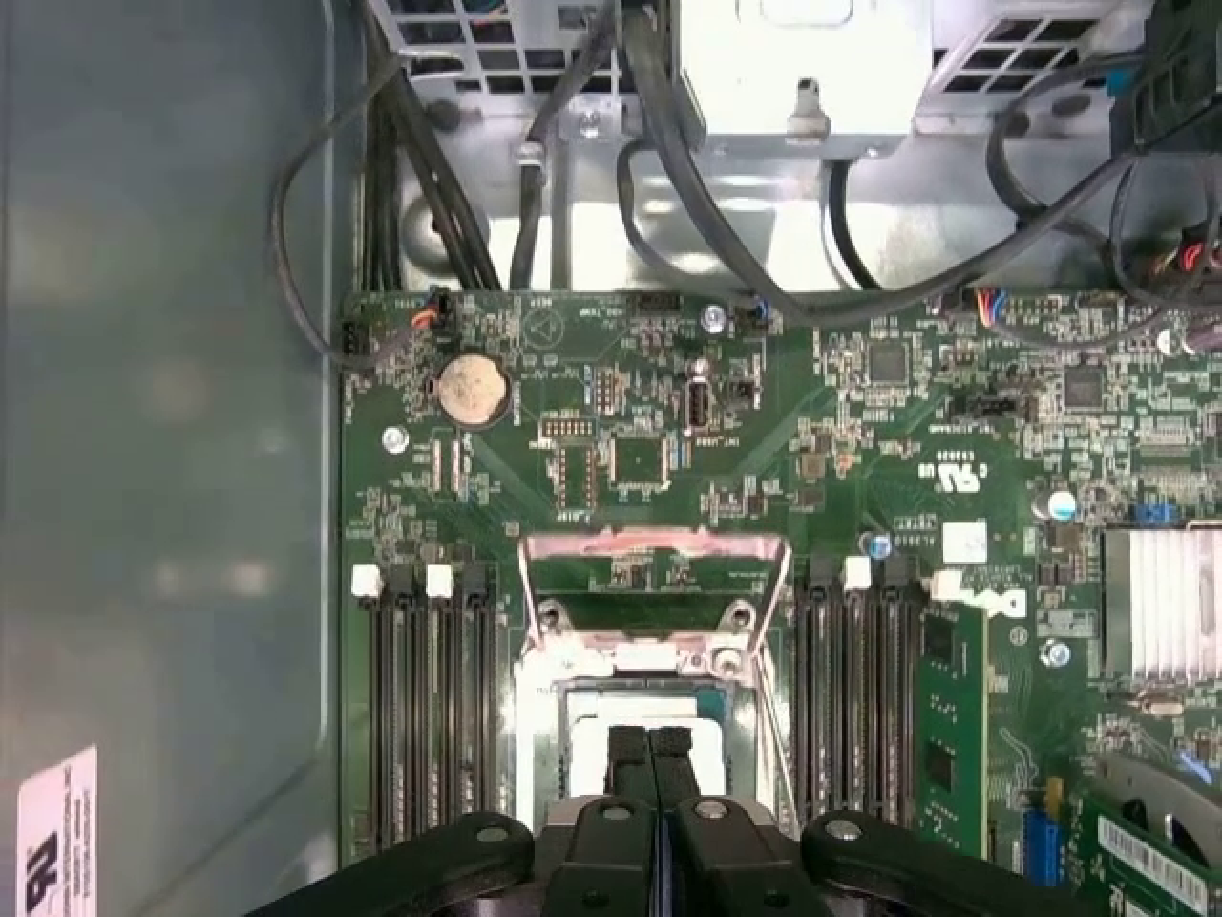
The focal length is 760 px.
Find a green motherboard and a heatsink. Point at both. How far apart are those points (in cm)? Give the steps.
Green motherboard: pixel (978, 497), depth ≈ 22.2 cm
Heatsink: pixel (1159, 574), depth ≈ 21.1 cm
Gap across the image ≈ 5.1 cm
Depth gap = 22.2 - 21.1 = 1.1 cm
Distance = √(gap across the image² + depth gap²) = √(5.1² + 1.1²) = 5.2 cm
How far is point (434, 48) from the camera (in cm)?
20.8
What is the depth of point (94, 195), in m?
0.117
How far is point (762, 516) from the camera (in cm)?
22.3
